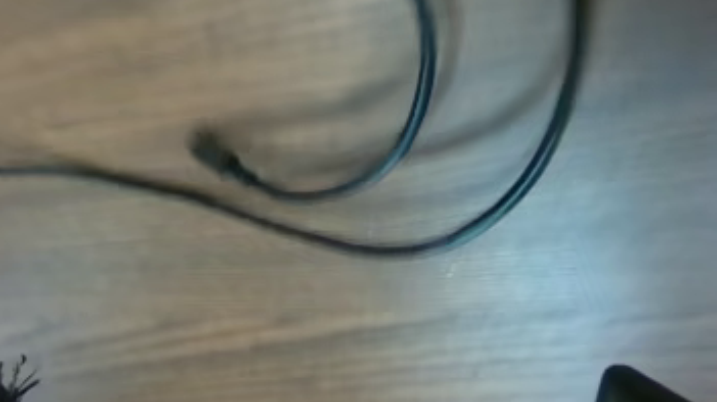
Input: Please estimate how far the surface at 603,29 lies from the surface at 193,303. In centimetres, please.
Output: Approximately 24.1 cm.
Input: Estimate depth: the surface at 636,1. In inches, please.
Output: 8.0 in or so.
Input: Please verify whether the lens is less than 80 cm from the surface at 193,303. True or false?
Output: true
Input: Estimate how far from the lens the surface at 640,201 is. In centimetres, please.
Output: That's 23.9 cm.
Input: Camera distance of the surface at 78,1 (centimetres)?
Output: Around 26.7 cm.
